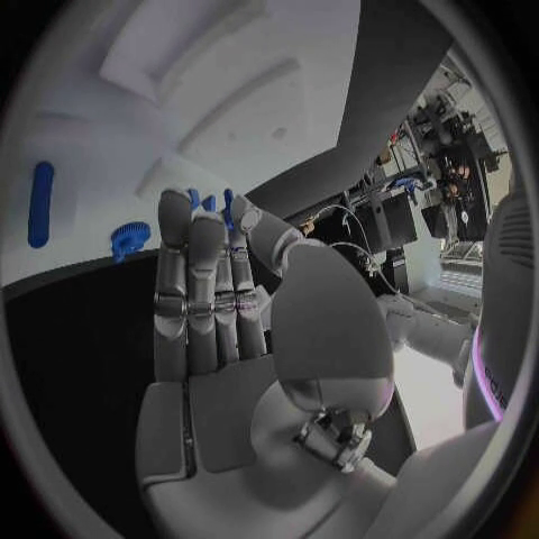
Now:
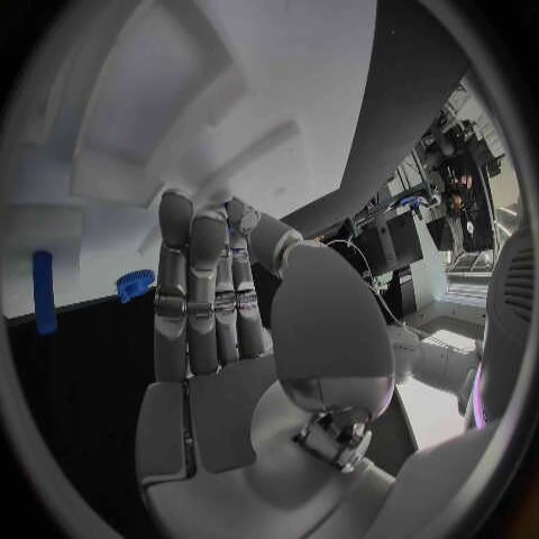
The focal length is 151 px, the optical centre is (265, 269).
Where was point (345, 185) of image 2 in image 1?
[341, 145]
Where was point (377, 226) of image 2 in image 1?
[372, 205]
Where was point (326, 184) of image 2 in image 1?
[323, 139]
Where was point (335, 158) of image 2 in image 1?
[332, 108]
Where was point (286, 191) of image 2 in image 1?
[286, 137]
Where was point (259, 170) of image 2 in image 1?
[263, 103]
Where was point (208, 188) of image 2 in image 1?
[213, 115]
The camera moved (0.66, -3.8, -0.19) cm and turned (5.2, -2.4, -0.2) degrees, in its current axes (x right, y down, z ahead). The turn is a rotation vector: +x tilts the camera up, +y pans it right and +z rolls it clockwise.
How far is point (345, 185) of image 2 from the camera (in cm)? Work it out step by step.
In image 1: (341, 145)
Lens distortion: too large to triangulate
Depth by eye ≈ 21.9 cm
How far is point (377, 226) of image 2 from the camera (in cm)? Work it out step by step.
In image 1: (372, 205)
Lens distortion: too large to triangulate
Depth by eye ≈ 93.2 cm
